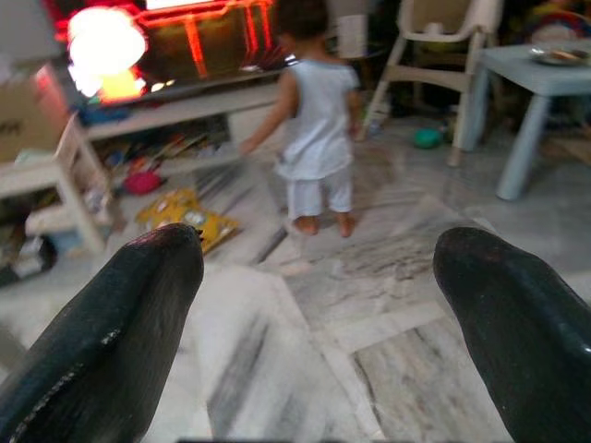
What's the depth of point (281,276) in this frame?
124.6 cm.
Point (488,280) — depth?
7.7 cm.
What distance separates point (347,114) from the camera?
117.5 cm.
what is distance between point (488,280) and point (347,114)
115.5 cm.
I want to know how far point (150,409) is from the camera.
7.4 cm.
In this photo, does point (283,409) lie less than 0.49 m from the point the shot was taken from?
No.
